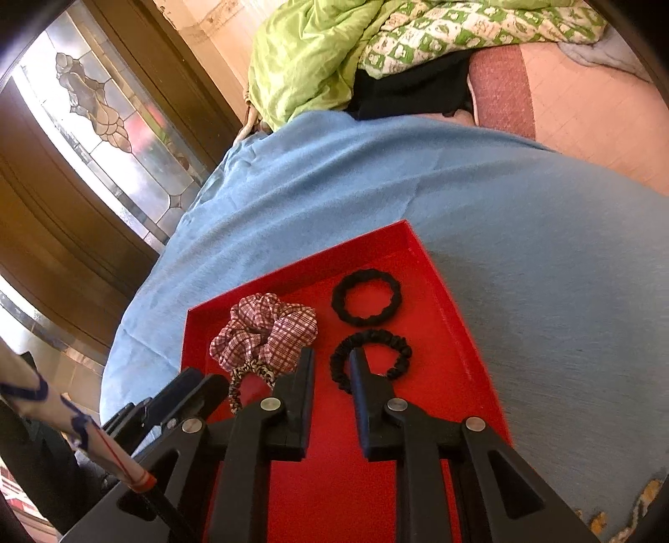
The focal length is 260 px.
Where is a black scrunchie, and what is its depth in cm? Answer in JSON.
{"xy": [361, 276], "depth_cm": 22.2}
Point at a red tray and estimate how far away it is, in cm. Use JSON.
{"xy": [335, 496], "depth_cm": 13.5}
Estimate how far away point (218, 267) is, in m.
0.30
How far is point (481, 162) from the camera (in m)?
0.26
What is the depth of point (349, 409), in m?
0.17
